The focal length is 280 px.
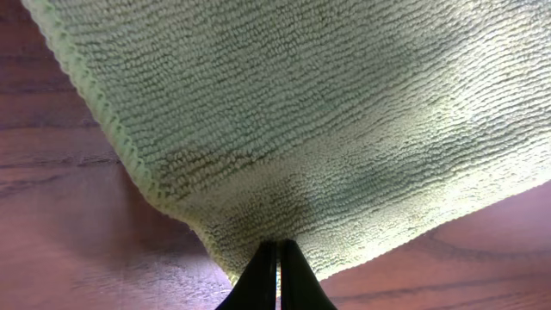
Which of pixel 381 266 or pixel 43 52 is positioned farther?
pixel 381 266

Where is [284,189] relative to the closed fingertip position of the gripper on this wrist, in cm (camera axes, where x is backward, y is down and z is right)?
(1.2, -2.4, 0.3)

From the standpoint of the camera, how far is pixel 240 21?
2.71 inches

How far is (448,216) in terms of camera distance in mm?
105

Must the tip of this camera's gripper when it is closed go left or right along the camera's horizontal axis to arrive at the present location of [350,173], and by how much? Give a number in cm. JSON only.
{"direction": "right", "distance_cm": 2.4}

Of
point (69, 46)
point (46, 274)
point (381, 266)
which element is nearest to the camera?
point (69, 46)

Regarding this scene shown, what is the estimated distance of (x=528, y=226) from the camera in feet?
0.393

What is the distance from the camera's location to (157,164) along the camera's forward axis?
74 millimetres

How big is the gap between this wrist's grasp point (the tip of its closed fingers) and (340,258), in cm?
2.3

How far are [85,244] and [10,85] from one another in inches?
1.83

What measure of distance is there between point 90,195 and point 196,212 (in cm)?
3.0

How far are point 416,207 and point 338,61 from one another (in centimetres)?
5.8

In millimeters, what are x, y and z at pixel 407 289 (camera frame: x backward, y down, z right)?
(-118, 57, 55)

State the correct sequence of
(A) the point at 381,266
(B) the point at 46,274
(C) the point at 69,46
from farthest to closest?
(A) the point at 381,266, (B) the point at 46,274, (C) the point at 69,46

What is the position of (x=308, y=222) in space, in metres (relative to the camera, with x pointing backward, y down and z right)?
(-0.088, 0.021, 0.010)

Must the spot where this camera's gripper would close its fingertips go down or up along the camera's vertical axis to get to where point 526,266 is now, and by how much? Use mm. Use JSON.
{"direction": "down", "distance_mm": 18}

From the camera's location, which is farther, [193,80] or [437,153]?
[437,153]

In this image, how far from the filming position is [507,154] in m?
0.096

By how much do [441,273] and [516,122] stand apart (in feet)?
0.222

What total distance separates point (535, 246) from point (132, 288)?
6.65 inches

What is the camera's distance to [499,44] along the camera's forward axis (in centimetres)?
8.6

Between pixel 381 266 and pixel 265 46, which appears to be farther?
pixel 381 266

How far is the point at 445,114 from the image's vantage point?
0.089 metres

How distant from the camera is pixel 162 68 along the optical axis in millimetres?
69

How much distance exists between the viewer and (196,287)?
95 millimetres

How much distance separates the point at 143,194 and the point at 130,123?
0.064 ft

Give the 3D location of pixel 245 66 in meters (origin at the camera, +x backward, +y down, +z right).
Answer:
(-0.072, -0.023, -0.008)
